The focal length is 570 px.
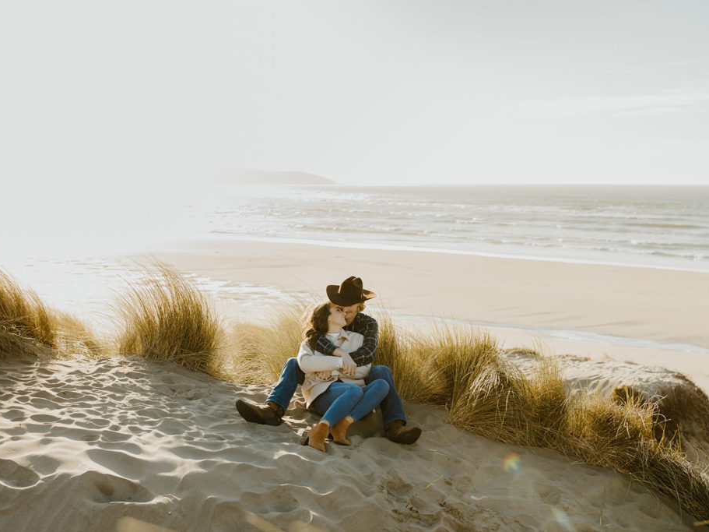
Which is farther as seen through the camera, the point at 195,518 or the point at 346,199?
the point at 346,199

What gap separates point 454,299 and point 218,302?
196 inches

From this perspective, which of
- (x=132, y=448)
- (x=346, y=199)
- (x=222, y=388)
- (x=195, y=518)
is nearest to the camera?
(x=195, y=518)

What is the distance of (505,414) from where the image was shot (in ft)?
14.9

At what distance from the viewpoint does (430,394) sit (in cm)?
509

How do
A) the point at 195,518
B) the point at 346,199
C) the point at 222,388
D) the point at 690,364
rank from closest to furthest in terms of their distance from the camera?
the point at 195,518 < the point at 222,388 < the point at 690,364 < the point at 346,199

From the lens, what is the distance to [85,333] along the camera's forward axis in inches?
229

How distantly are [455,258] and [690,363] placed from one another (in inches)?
427

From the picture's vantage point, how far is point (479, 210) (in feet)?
158

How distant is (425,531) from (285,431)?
1331mm

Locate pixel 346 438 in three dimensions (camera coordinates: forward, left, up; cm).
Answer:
(411, 6, -125)

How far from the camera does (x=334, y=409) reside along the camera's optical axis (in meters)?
3.99

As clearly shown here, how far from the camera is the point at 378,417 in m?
4.61

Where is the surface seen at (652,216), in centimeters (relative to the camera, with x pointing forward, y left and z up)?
(4338, -2246, 369)

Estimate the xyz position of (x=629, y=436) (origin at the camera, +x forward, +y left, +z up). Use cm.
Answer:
(437, -209, -130)

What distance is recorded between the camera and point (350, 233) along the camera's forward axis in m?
27.3

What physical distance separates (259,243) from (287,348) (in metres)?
16.1

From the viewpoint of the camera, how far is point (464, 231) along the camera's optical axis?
1157 inches

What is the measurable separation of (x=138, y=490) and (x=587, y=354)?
675cm

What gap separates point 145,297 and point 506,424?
3.58 metres

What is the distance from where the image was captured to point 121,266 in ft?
44.2

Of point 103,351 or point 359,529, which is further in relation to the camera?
point 103,351

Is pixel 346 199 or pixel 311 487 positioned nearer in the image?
pixel 311 487
